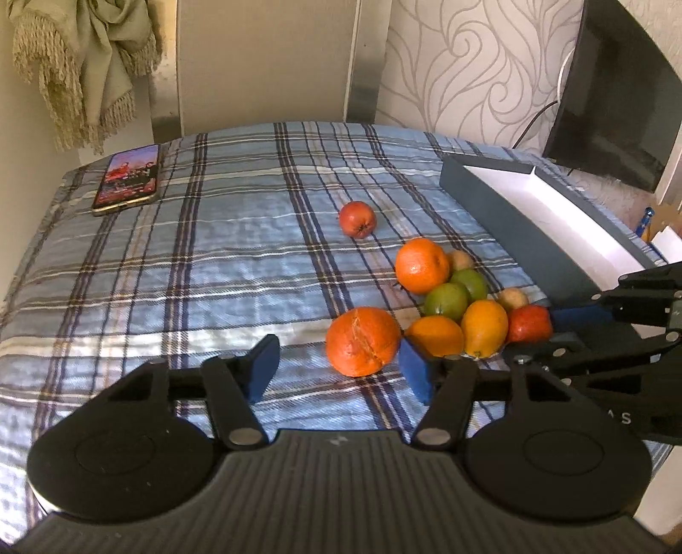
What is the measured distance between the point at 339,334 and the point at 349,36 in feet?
1.61

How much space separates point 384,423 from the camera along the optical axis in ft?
0.46

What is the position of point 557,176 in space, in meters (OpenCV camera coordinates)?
(0.420, -0.176, 0.493)

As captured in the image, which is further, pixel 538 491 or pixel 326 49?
pixel 326 49

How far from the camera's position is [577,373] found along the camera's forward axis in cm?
11.5

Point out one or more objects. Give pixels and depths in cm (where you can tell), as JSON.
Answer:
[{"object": "phone", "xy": [127, 178], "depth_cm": 29.9}, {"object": "large cracked orange", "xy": [362, 341], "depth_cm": 14.8}, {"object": "lone red fruit", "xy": [356, 218], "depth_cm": 24.9}, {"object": "dark monitor", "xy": [614, 98]}, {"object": "plaid cloth", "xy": [170, 255], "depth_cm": 22.3}]

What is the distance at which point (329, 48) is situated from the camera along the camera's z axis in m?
0.43

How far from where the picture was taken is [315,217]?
280mm

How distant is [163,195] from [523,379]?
0.33 m

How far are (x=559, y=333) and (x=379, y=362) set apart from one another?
13.2 centimetres

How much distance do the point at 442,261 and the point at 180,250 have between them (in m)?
0.20

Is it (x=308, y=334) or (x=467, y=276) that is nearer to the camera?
(x=308, y=334)

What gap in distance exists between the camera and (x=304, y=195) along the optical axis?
1.011 ft

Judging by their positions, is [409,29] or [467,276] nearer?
[467,276]

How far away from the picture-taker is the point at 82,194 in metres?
0.28

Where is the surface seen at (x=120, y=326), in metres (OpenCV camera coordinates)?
(-0.141, 0.038, 0.167)

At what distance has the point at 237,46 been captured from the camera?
0.39m

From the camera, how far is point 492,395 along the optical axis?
0.276 feet
